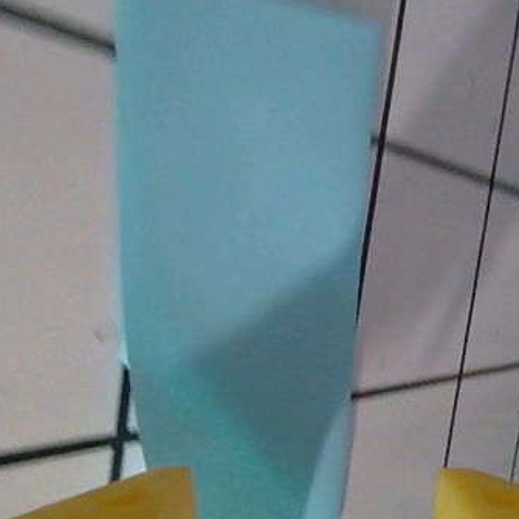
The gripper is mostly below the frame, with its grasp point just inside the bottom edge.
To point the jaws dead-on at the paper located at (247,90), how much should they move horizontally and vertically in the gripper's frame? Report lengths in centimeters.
1.8 centimeters left / 4.0 centimeters up
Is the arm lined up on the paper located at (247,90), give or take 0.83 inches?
no
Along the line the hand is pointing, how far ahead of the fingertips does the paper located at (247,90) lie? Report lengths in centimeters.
roughly 11.7 centimeters
